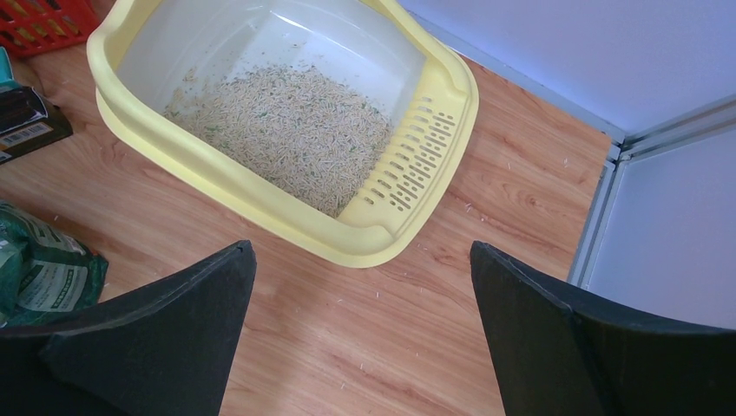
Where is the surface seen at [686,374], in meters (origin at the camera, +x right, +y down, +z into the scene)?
(0.045, 0.024, 0.052)

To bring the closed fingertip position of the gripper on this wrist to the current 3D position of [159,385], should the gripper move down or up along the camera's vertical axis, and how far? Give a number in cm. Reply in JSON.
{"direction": "down", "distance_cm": 2.2}

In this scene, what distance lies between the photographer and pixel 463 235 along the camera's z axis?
0.496 metres

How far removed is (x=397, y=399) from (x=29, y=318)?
1.239ft

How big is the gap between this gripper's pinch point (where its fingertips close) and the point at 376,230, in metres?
0.219

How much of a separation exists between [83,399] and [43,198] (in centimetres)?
47.4

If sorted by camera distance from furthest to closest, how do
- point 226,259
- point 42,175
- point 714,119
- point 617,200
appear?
point 617,200
point 714,119
point 42,175
point 226,259

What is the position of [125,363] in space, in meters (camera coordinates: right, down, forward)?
(-0.046, 0.030, 0.070)

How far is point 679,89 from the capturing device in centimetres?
47.7

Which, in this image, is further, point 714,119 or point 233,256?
point 714,119

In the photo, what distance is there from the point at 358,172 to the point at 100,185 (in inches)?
11.95

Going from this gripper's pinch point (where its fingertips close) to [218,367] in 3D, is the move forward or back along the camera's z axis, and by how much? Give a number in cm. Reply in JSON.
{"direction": "back", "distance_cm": 3.6}

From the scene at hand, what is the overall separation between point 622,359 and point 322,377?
0.423 meters

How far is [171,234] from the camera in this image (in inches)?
17.04

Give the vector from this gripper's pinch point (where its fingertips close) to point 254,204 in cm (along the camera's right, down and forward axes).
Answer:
(-9.9, -2.0, 20.8)

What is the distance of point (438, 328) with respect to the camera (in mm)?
469

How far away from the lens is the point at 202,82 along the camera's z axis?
1.507 ft

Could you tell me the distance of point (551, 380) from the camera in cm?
8.6

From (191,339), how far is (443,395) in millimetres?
435

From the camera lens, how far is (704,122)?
484 mm

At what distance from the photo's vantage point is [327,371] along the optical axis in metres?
0.438

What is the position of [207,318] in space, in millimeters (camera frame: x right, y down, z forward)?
(-45, 32, 105)

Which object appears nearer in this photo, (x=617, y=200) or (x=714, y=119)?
(x=714, y=119)

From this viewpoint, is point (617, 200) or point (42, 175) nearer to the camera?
point (42, 175)

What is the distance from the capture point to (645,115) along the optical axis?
54.1 centimetres

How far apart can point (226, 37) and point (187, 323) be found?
1.558ft

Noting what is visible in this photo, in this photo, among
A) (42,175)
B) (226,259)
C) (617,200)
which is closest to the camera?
(226,259)
